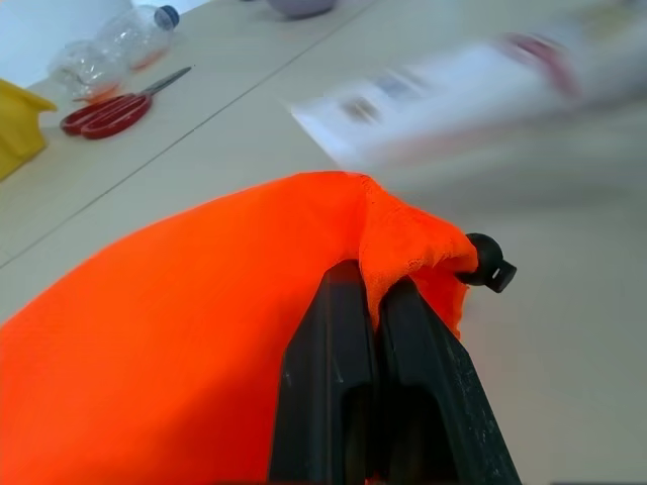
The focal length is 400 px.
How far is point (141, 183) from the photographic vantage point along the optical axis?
11.84 inches

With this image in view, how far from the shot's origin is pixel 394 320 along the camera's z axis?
0.223 ft

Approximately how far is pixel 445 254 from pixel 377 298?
0.02 m

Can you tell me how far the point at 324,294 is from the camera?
73mm

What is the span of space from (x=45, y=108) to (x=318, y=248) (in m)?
0.41

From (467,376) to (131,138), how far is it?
0.38 m

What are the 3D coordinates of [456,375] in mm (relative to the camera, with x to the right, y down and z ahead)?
(21, 20, 62)

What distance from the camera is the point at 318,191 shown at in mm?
115

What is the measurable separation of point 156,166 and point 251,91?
0.431 feet

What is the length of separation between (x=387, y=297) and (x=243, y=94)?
14.44 inches

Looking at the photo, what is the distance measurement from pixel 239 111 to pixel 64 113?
0.24 metres

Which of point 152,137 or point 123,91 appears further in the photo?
point 123,91

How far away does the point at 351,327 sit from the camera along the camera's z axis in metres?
0.07

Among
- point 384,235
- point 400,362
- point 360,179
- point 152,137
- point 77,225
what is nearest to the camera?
point 400,362

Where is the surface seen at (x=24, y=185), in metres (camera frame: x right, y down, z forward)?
(-0.261, -0.053, 0.344)

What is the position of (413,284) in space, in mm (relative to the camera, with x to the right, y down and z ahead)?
(17, 7, 73)

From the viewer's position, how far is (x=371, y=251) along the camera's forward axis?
80mm

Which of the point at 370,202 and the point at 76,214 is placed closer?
the point at 370,202

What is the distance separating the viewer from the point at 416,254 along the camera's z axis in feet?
0.26

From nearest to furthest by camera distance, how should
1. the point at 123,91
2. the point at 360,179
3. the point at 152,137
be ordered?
the point at 360,179
the point at 152,137
the point at 123,91

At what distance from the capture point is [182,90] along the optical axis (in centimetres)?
43.4

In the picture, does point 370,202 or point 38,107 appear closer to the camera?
point 370,202

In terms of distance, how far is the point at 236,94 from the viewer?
1.290 feet
